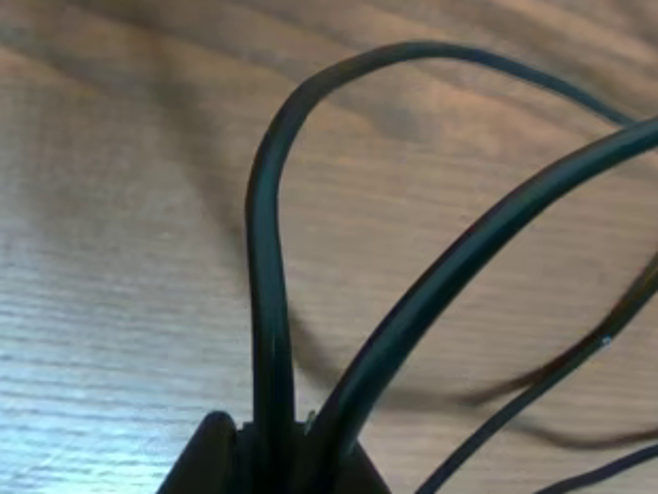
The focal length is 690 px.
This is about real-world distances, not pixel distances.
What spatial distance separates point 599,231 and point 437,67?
8.3 cm

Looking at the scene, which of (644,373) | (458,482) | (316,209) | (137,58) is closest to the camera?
(137,58)

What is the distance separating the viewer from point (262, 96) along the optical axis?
19.9 cm

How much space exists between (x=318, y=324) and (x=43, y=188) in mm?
90

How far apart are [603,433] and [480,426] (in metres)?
0.05

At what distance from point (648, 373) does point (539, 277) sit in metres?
0.06

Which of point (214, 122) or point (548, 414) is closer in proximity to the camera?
point (214, 122)

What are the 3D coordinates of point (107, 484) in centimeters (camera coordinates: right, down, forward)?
(-6.5, 6.9, 20.0)

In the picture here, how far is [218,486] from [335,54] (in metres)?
0.16

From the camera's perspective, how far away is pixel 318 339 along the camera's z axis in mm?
216

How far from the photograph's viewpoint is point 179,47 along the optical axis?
0.19 m

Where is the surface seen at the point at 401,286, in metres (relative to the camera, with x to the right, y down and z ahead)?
(0.022, 0.012, 0.223)

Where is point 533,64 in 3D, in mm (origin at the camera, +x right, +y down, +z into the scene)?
(67, -60, 229)

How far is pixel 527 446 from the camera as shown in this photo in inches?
9.79

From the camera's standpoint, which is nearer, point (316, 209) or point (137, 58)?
point (137, 58)

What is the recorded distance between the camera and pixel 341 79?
206mm

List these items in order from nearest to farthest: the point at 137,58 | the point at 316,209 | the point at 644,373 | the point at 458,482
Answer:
the point at 137,58
the point at 316,209
the point at 458,482
the point at 644,373

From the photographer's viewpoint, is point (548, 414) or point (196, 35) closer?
point (196, 35)

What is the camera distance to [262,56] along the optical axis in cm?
19.8

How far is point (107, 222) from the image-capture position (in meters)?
0.19

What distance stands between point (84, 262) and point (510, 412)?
0.15m

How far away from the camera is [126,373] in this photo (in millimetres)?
197

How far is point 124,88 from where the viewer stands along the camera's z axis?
18.6cm
